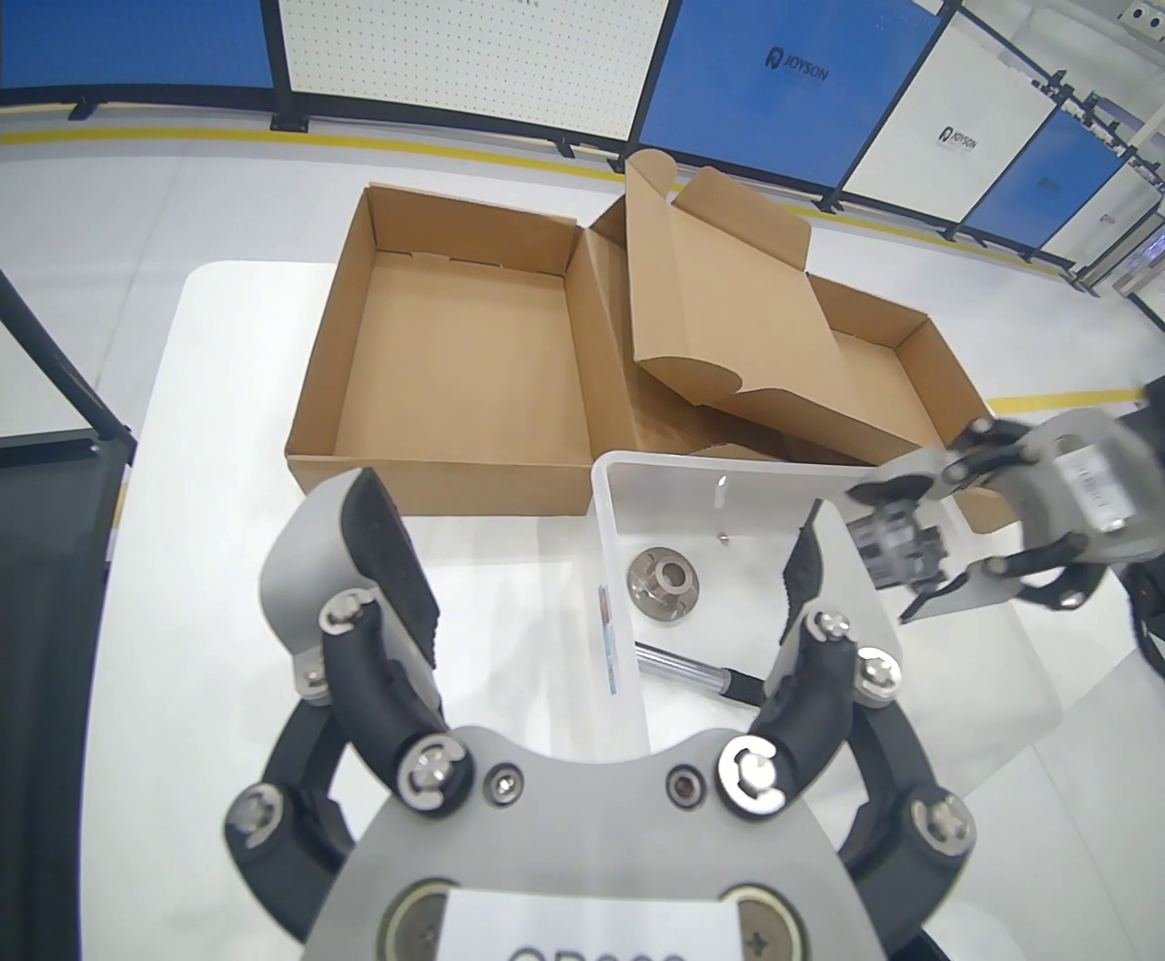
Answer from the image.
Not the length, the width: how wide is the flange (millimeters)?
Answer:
around 57 millimeters
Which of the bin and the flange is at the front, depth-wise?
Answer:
the bin
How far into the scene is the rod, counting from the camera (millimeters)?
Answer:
around 297 millimeters
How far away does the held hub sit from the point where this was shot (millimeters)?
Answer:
around 232 millimeters
